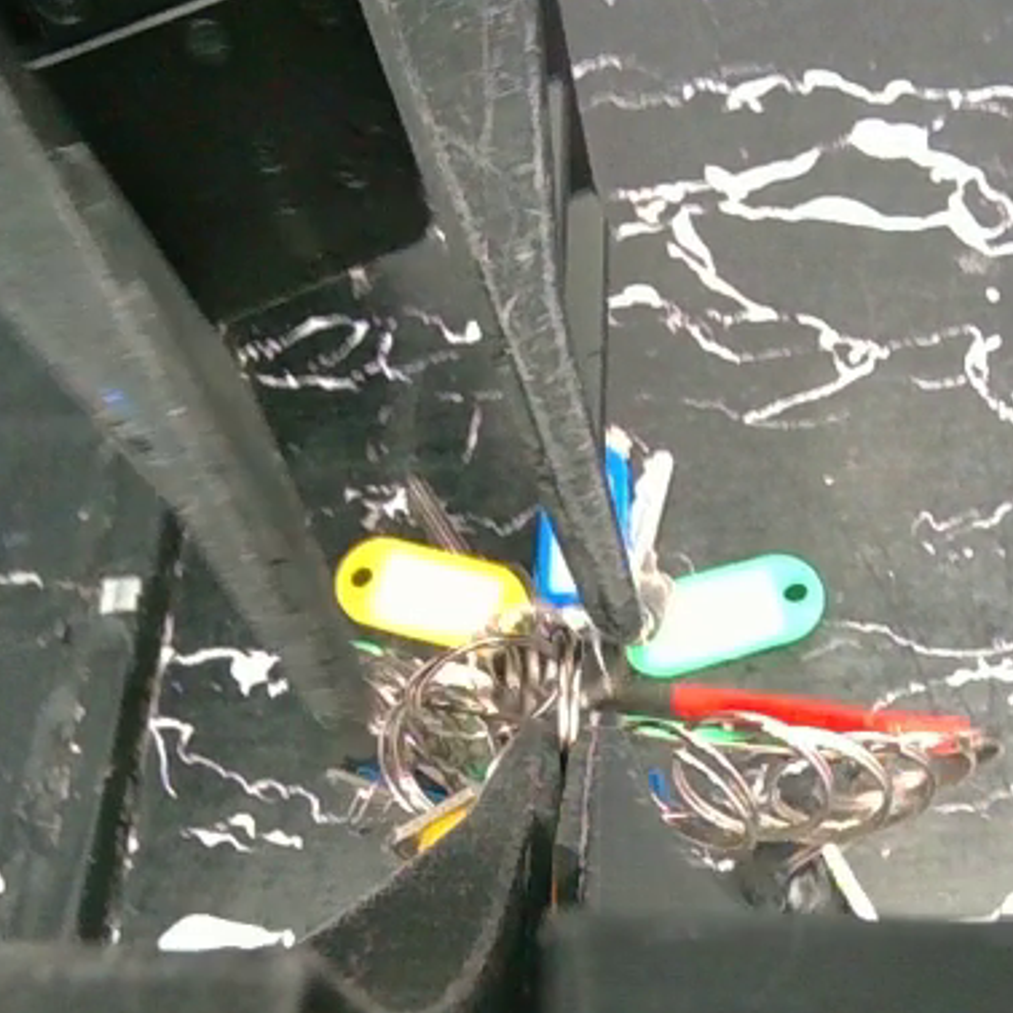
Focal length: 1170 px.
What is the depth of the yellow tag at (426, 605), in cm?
28.0
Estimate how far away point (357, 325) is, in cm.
31.4
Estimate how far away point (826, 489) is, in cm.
28.7
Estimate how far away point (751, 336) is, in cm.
30.4
